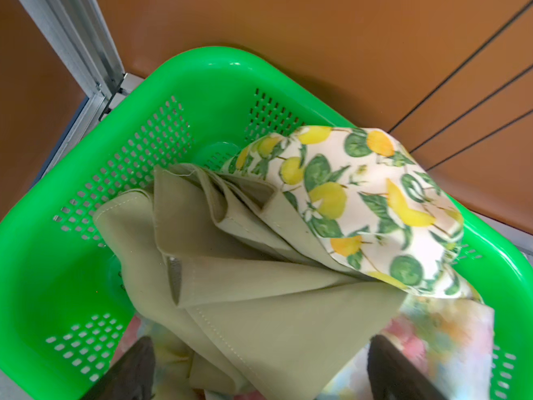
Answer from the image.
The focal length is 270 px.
If arms enter from the left and right edges of the photo and the nearer arm always does the grasp, should the left arm take the lemon-print skirt at (368,202)?
no
To keep clear of the lemon-print skirt at (368,202), should the operator jog the gripper to the right or left, as seen in the camera image?
left
If objects were handed over in order from the top of the image to the bottom, which of the olive-green skirt at (263,295) or the lemon-print skirt at (368,202) would be handed over last?
the olive-green skirt
Were the photo printed and hung upside down on a wall, which of the lemon-print skirt at (368,202) or the olive-green skirt at (263,295) would be seen nearer the floor?
the lemon-print skirt
Would lifting the green basket at (24,253) straight up in the picture leave it on the left side of the image?
yes
If this photo were rotated 90 degrees clockwise, would the pastel flowered skirt at (431,337) end up nearer the top or bottom?
bottom
